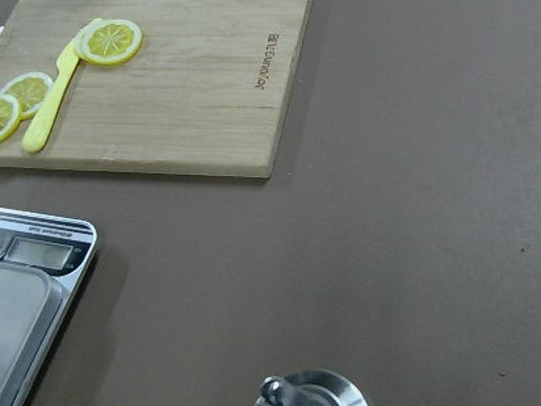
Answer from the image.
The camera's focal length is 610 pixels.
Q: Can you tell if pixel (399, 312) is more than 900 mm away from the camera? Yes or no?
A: No
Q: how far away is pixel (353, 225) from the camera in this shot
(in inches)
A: 18.6 in, roughly.
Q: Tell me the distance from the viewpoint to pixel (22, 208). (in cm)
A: It's 55.7 cm away.
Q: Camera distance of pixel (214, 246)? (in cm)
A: Depth: 49.0 cm.
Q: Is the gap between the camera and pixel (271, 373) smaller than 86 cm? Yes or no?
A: Yes
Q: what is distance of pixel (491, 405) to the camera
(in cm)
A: Estimated at 37.5 cm.
